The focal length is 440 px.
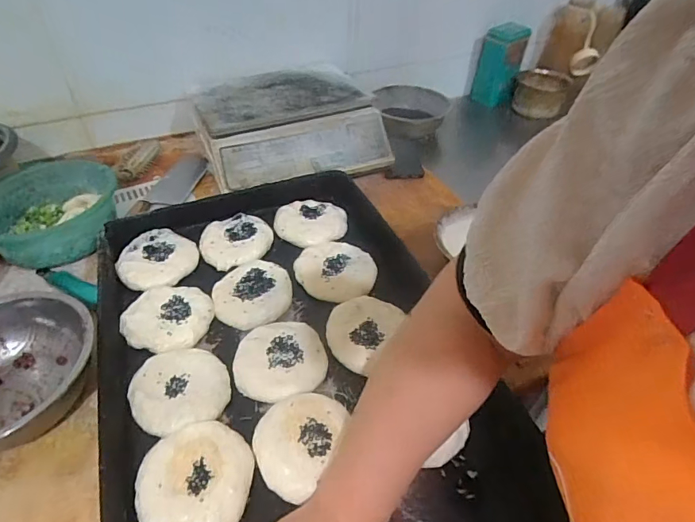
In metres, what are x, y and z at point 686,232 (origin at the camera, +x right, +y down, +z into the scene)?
(0.146, -0.012, 0.207)

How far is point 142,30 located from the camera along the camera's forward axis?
0.761m

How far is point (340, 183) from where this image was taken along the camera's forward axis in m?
0.709

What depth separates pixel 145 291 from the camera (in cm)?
58.4

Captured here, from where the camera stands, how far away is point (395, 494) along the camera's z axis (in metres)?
0.359

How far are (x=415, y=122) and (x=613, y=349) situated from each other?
0.755 metres

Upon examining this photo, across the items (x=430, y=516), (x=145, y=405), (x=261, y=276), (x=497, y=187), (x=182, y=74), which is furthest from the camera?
(x=182, y=74)

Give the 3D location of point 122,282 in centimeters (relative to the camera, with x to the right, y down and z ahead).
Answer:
(-31.4, 3.0, 59.3)

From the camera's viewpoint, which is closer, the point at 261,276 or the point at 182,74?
the point at 261,276

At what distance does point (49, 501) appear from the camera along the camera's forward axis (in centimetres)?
40.6

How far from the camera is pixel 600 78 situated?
0.227 meters

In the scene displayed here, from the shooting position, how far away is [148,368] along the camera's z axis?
498mm

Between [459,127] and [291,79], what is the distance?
379 mm

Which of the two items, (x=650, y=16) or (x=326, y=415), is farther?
(x=326, y=415)

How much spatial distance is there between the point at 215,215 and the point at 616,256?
0.573m

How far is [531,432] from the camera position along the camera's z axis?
46.1 centimetres

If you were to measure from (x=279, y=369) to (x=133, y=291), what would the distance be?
24.8 cm

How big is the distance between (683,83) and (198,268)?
57.0 cm

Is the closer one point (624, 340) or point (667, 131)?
point (667, 131)

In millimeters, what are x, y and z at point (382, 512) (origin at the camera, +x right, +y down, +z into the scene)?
(26, 203, 358)

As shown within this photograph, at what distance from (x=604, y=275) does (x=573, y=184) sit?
0.051 meters

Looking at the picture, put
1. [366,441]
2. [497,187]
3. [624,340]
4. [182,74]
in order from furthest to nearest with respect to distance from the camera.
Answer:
[182,74] → [366,441] → [497,187] → [624,340]

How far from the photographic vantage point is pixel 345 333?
0.543 m
